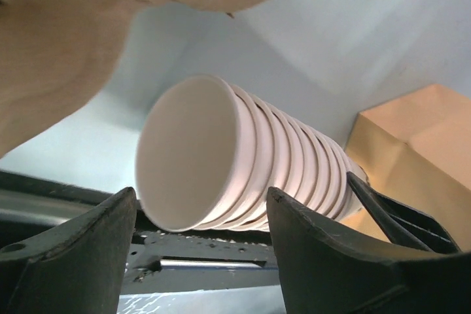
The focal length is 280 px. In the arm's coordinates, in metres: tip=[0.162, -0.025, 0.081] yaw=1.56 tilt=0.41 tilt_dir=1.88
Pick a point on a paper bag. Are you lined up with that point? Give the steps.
Paper bag: at (413, 145)
Going straight down, the gripper lands at: (200, 191)
Error right in the picture ≈ 0.198 m
Error up in the picture ≈ -0.041 m (measured in the arm's xy plane; from this camera angle, the point appears above the landing spot)
Picture right, in the arm's axes = (cos(yaw), sin(yaw)) = (cos(1.56), sin(1.56)) = (0.011, 1.000)
Picture up, in the arm's axes = (-sin(yaw), cos(yaw)) = (-1.000, 0.011)
Move = error right · picture right + error up · picture up = 0.198 · (0.011, 1.000) + (-0.041) · (-1.000, 0.011) = (0.043, 0.198) m
New position = tip + move = (0.162, -0.025) + (0.043, 0.198) = (0.205, 0.173) m
Distance to move = √(0.043² + 0.198²) = 0.203 m
Lined up (within 0.02 m)? 0.203 ≥ 0.02, so no
